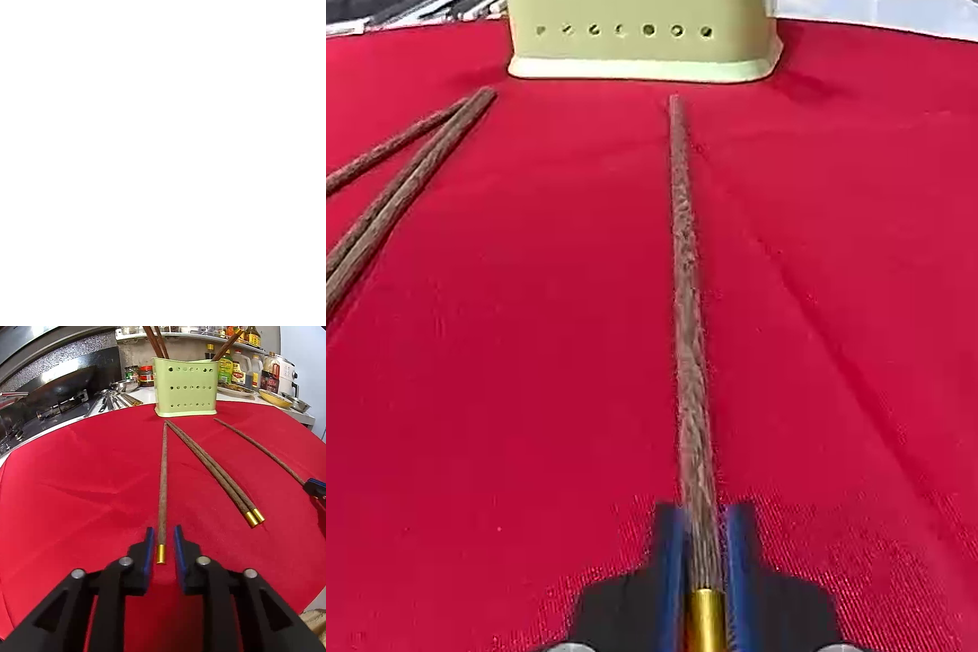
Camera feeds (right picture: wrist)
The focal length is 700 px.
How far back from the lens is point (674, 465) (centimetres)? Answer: About 14.8 centimetres.
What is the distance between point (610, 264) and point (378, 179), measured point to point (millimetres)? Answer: Estimated: 126 millimetres.
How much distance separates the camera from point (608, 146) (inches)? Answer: That's 10.7 inches.
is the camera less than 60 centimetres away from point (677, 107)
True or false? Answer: True.
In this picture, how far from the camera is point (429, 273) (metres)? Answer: It's 0.211 metres away.
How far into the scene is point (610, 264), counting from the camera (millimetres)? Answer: Point (610, 264) sits about 208 millimetres away.
